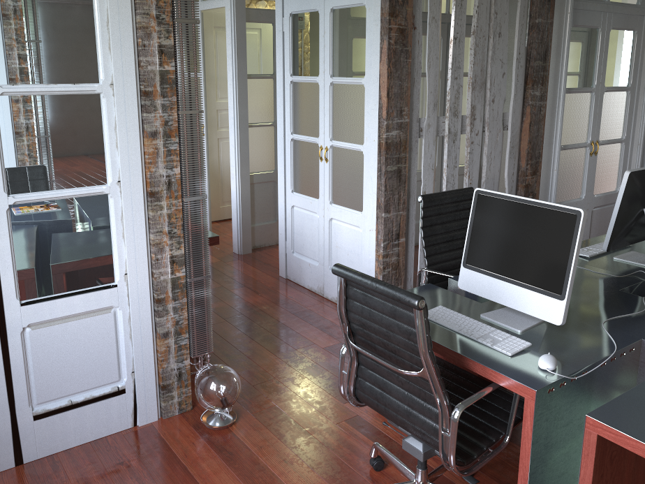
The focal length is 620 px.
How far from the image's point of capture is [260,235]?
19.3ft

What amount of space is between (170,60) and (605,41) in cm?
338

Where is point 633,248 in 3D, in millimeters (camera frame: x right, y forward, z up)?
(1682, 3331, -37)

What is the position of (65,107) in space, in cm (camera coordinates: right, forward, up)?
(-105, 252, 55)

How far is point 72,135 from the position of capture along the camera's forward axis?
2.56 metres

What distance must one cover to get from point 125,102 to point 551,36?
2865 millimetres

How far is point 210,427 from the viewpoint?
9.84 ft

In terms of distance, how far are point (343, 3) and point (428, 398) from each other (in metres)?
2.78

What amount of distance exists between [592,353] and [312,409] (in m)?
1.50

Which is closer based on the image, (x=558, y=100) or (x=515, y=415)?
(x=515, y=415)

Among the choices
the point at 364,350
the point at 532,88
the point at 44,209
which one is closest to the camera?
the point at 364,350

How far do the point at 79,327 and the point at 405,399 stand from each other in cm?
150

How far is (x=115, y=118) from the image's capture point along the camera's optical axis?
8.64ft

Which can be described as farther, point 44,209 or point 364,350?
point 44,209

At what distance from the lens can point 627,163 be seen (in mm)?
5044

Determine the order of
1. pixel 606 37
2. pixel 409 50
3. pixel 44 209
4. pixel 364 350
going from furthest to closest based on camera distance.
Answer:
pixel 606 37 → pixel 409 50 → pixel 44 209 → pixel 364 350

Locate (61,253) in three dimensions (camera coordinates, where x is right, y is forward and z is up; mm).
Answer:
(-1110, 2652, -46)

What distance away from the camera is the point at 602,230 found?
16.6 ft

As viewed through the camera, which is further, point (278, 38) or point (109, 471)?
point (278, 38)

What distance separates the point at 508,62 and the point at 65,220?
4796 millimetres

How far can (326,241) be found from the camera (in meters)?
4.52

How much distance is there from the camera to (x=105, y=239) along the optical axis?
108 inches

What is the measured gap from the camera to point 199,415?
3122mm
